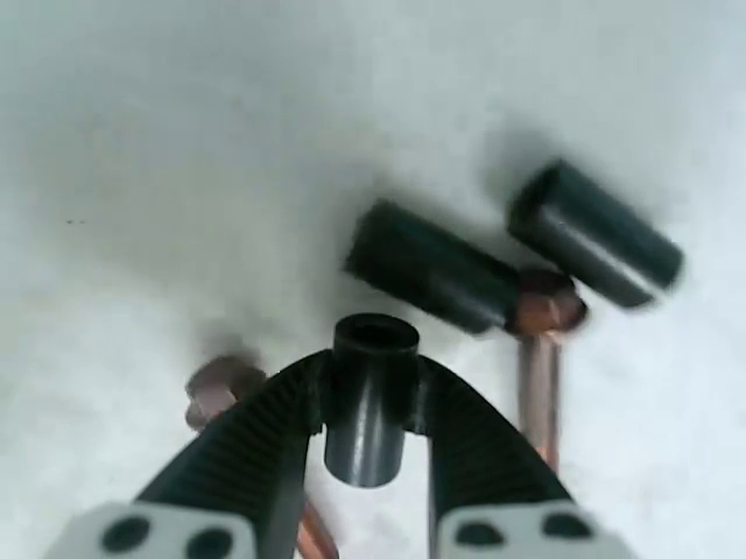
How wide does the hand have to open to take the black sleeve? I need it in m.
0.024 m
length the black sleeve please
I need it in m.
0.040 m
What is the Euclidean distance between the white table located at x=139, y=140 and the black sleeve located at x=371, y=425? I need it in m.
0.083 m
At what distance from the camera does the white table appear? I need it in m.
0.121 m
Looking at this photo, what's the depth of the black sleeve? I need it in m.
0.118 m
